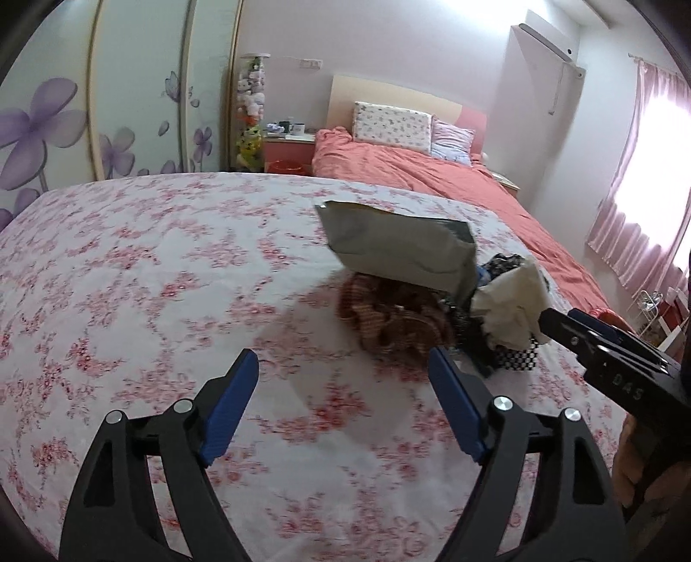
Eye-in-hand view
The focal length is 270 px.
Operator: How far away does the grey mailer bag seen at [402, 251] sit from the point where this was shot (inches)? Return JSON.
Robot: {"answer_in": 7}
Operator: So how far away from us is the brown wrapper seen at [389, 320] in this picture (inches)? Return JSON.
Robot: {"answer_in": 7}
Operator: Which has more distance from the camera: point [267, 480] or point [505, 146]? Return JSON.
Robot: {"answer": "point [505, 146]"}
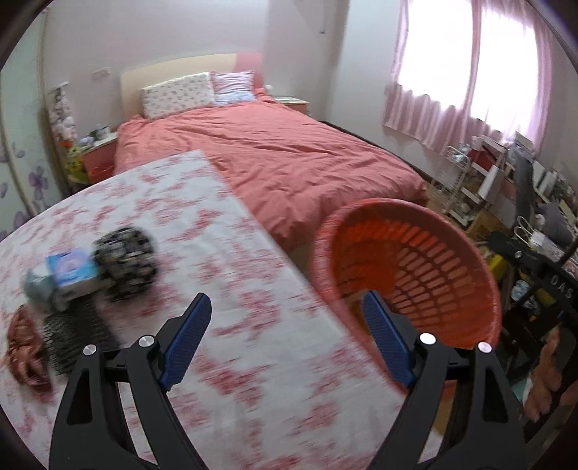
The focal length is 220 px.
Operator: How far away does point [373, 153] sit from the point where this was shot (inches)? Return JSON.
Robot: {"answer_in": 43}
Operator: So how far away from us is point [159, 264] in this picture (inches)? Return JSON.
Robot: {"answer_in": 8}
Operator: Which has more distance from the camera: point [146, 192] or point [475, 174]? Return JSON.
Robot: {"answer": "point [475, 174]"}
